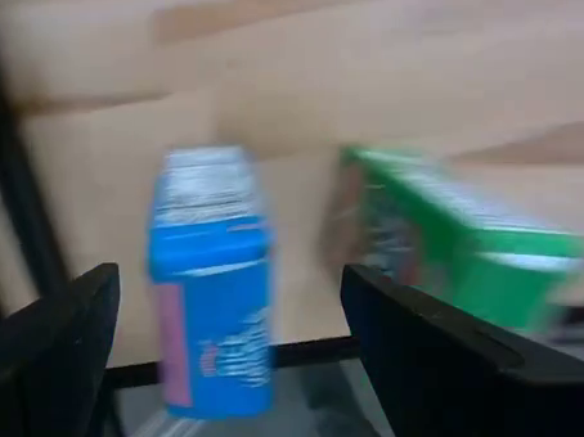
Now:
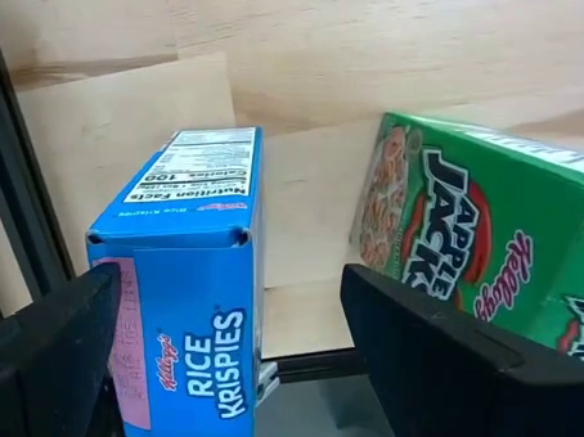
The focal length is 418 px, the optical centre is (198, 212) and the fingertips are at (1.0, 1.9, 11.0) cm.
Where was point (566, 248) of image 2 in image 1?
[462, 275]
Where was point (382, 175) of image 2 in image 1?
[340, 200]
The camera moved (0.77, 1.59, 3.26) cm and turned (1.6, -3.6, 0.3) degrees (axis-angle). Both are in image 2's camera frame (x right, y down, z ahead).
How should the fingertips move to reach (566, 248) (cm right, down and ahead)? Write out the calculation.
Match in image 1: (462, 275)
Lens distortion: small
Without the rotation = (462, 275) rotated by (-1.6, 3.6, -0.3) degrees = (502, 288)
Disparity in x = 502 - 566 = -64 px
Pixels from centre = 502 - 198 = 304 px
Depth = (focal length * move right - pixels from centre * move ahead) / disparity = (418 * 0.77 - 304 * 3.26) / (-64) = (321.86 - 991.04) / (-64) = -669.18 / (-64) = 10.5 cm
Right of the camera ≈ 9.4 cm
Down from the camera ≈ 0.9 cm
From the fingertips = (right, down, depth) - fingertips = (9.4, 0.9, 10.5) - (1.0, 1.9, 11.0) = (8.4, -1.0, -0.5) cm
Would closing now pinch that exact spot? no
